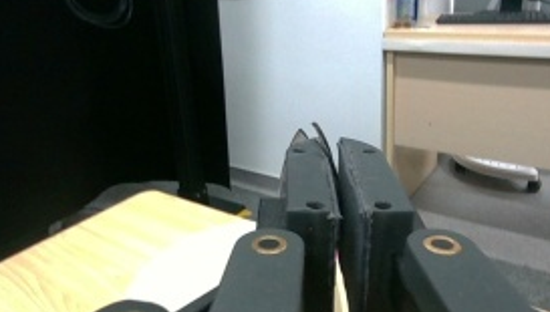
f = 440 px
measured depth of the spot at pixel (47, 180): 155 cm
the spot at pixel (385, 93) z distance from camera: 153 cm
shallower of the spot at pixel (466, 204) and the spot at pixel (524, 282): the spot at pixel (524, 282)
